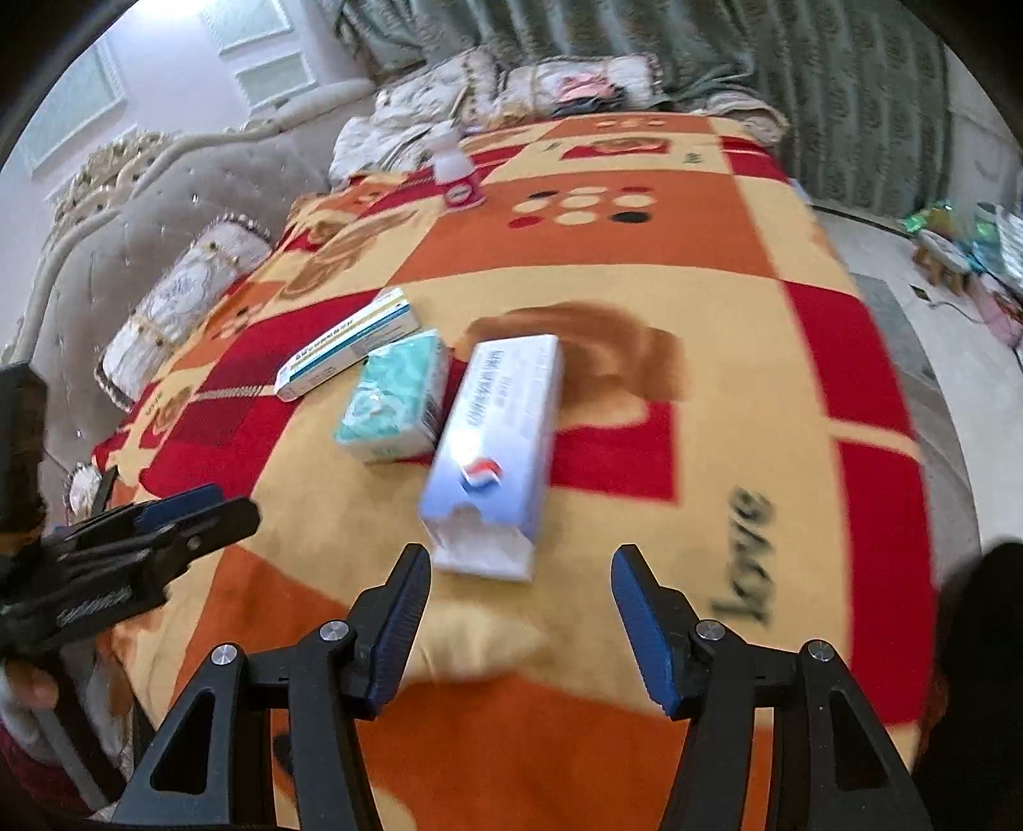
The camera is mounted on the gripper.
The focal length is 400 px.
Working up from the photo's lower edge, would the teal tissue pack be met sooner than the crumpled yellowish wad? No
If the arm drove the camera straight at either of the teal tissue pack or the crumpled yellowish wad at the same speed, which would leave less time to stop before impact? The crumpled yellowish wad
Moving straight from the camera at a steady speed, which of the teal tissue pack or the crumpled yellowish wad would be reached sooner? The crumpled yellowish wad
